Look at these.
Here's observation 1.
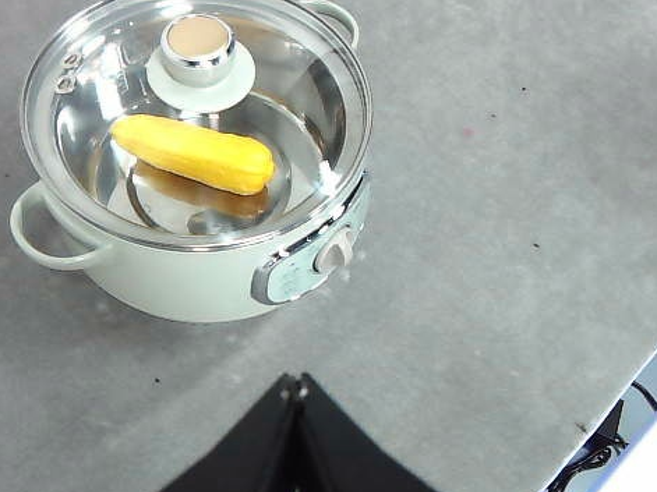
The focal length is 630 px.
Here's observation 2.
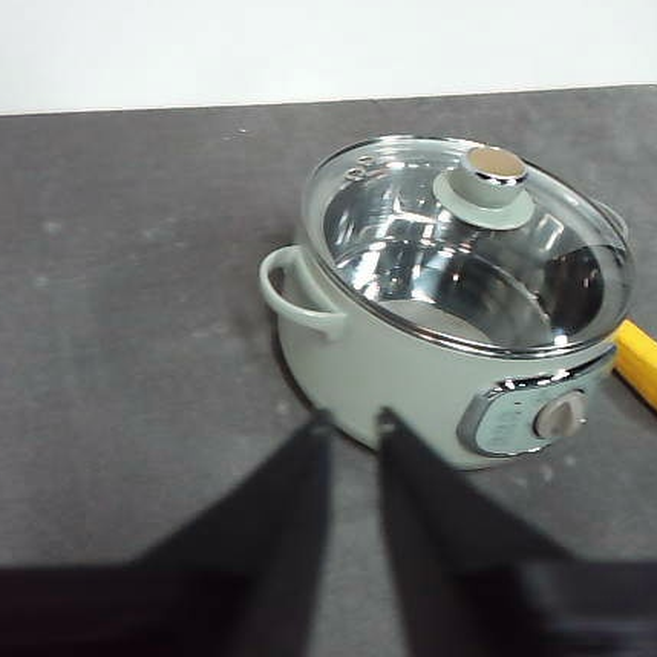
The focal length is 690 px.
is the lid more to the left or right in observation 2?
right
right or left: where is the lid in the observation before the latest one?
left
